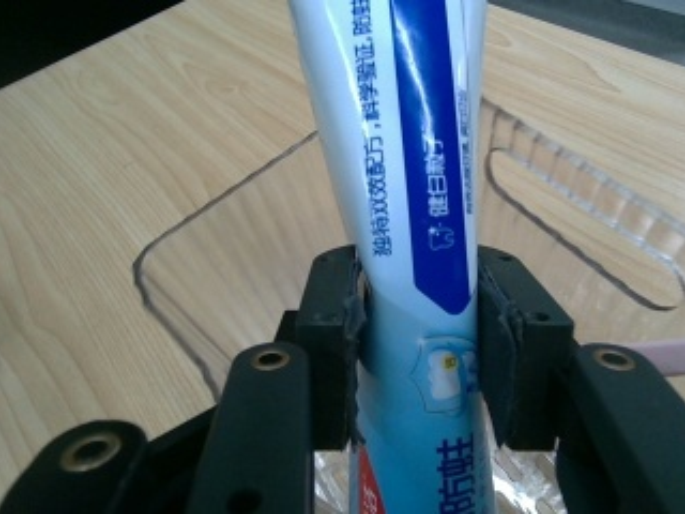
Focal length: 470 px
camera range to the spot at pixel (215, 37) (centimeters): 39.6
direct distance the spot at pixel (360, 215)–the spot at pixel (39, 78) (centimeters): 43.3
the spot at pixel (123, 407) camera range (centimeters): 20.7
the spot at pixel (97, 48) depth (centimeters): 41.8
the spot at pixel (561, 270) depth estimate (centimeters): 20.9
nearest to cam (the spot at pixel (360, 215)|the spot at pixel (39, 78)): spot at pixel (360, 215)
